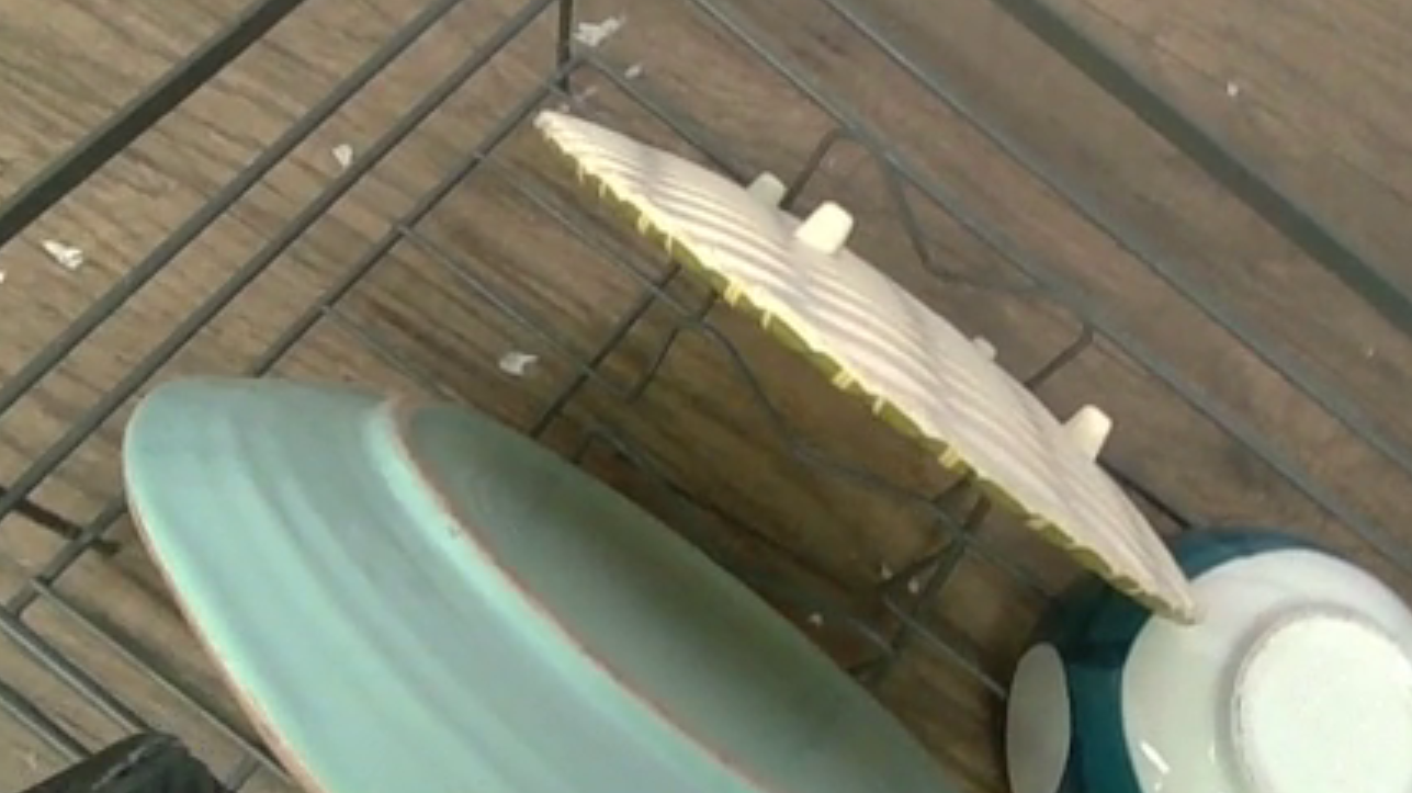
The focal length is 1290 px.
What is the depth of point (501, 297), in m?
0.358
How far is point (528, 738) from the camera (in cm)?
16.0
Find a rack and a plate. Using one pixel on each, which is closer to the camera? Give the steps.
Rack: pixel (327, 199), depth ≈ 30.7 cm
Plate: pixel (788, 271), depth ≈ 21.6 cm
Depths: 21.6 < 30.7
Closer: plate
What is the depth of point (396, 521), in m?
0.183
